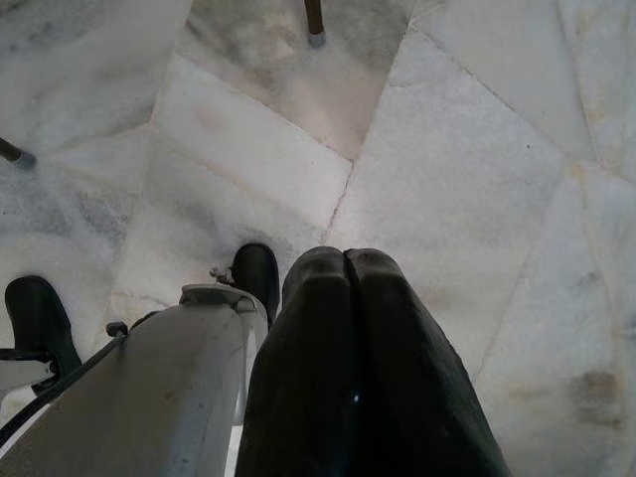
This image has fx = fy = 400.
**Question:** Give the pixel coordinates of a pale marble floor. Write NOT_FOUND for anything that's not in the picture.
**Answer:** x=457, y=149

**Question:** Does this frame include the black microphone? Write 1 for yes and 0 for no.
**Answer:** 0

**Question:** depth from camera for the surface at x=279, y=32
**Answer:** 60.8 centimeters.

